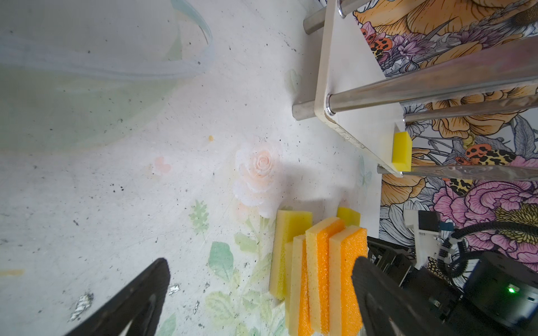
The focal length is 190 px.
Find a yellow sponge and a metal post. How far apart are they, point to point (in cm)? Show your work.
Yellow sponge: at (402, 146), depth: about 50.6 cm
Metal post: at (314, 21), depth: about 33.2 cm
Gap in the image plane: about 34.2 cm
Depth gap = 50.6 - 33.2 = 17.4 cm
Straight-line distance = sqrt(gap in the image plane^2 + depth gap^2) = sqrt(34.2^2 + 17.4^2) = 38.4 cm
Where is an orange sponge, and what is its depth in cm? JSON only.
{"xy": [348, 244], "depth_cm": 21.6}
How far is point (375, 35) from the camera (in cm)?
48.4
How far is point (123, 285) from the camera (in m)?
0.16
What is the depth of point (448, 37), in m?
0.46
